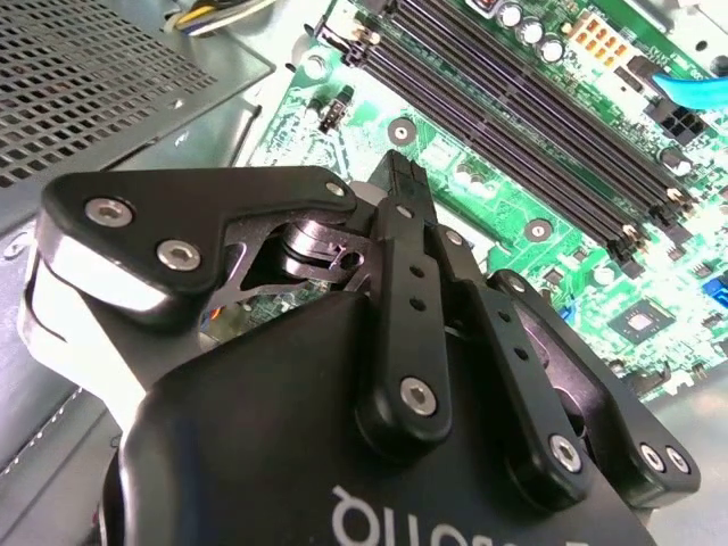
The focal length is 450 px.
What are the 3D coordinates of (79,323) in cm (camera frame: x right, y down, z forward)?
(-4.7, 0.9, 7.5)

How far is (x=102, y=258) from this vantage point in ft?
0.231

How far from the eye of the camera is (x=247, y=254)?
0.107 metres

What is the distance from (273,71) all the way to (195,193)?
124mm

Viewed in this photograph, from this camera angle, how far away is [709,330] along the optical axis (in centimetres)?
21.4

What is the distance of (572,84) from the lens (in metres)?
0.166

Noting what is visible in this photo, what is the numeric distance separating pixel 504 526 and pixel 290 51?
7.32 inches

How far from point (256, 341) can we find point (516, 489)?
0.163 ft

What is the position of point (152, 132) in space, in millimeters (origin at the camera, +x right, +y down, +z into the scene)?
(-57, -38, 122)

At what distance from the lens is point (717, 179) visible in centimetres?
17.5

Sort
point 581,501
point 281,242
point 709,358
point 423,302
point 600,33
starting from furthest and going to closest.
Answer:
point 709,358 > point 600,33 > point 281,242 > point 423,302 > point 581,501

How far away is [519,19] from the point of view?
15.1 cm

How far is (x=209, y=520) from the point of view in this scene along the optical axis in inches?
2.02

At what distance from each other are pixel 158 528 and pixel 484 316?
0.241ft

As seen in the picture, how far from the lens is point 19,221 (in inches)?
3.31

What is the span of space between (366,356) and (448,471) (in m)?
0.023

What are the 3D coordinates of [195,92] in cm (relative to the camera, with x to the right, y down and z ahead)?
(-5.5, -5.9, 14.7)

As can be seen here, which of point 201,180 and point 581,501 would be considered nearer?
point 581,501

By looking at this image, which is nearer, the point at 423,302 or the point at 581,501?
the point at 581,501

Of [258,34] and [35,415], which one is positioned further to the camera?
[258,34]

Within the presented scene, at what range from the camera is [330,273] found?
130 millimetres

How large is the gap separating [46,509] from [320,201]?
0.175m

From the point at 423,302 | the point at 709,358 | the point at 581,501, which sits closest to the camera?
the point at 581,501
